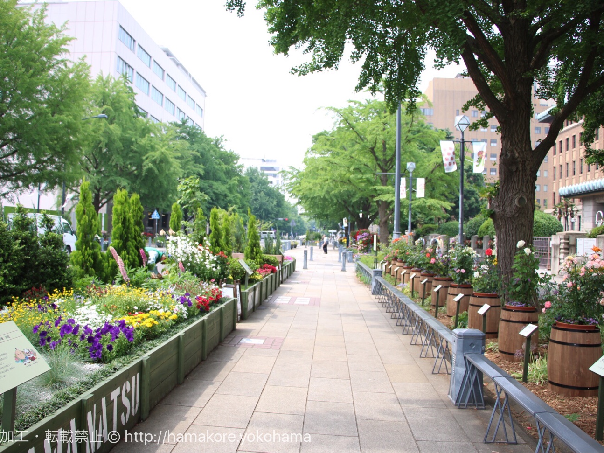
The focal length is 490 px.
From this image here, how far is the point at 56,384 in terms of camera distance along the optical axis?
12.9 ft

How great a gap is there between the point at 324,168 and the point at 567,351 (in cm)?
2993

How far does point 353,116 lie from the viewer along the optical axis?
3264 cm

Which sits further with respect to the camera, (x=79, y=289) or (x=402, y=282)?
(x=402, y=282)

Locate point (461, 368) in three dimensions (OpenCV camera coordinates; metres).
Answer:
(1.78, 1.58, 5.51)

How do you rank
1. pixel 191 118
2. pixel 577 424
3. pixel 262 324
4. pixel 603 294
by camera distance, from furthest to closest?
pixel 191 118, pixel 262 324, pixel 603 294, pixel 577 424

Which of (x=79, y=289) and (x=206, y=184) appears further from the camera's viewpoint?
(x=206, y=184)

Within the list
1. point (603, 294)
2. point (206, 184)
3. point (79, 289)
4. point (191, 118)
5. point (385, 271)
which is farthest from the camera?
point (191, 118)

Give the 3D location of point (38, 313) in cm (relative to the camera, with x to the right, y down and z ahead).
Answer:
(-295, 97, 551)

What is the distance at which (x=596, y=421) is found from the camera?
13.0 ft

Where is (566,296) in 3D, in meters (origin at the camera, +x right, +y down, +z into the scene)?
(3.05, 0.81, 5.71)

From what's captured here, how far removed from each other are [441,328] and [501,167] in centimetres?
324

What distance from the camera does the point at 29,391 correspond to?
368cm

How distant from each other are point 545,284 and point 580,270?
208 centimetres

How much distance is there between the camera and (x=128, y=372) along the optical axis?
4.37 m

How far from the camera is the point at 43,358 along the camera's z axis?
125 inches

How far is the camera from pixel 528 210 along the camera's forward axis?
27.1ft

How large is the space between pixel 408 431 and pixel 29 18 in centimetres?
2477

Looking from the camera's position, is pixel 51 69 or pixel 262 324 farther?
pixel 51 69

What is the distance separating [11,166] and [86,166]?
1128 centimetres

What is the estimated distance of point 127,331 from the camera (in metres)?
5.07

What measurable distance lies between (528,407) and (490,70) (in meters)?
8.31

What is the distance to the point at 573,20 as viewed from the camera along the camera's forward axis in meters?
8.06
